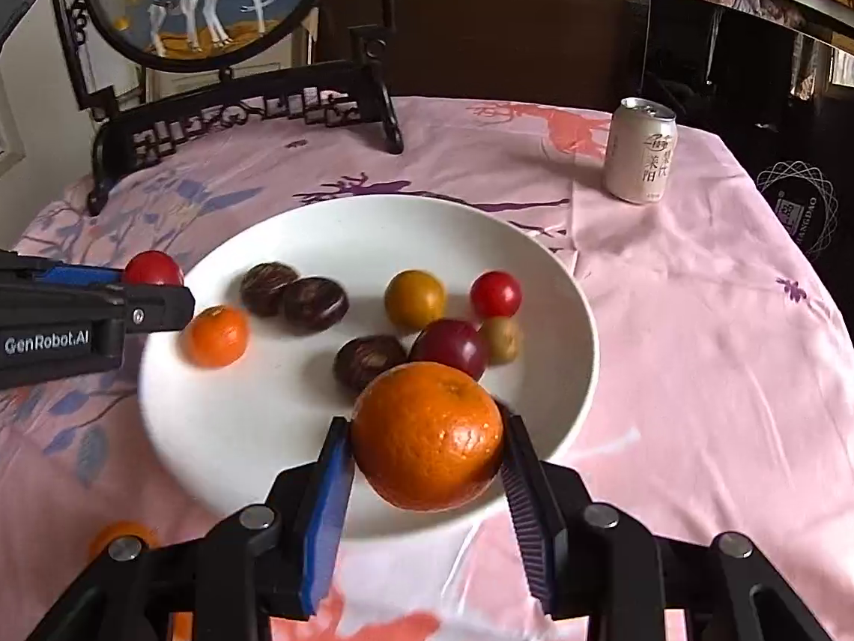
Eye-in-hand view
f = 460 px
If a banner gradually covered the image from the bottom up, which of the tomato seen at <497, 295> or the mandarin seen at <426, 431> would be hidden first?
the mandarin
Using a camera frame where z increases straight out from the lens, is the z value of the mandarin seen at <426, 431> smaller than that of the tomato seen at <497, 295>?
yes
To bring the camera into contact with one of the mandarin seen at <426, 431> or the tomato seen at <497, 295>, which needs more travel?
the tomato
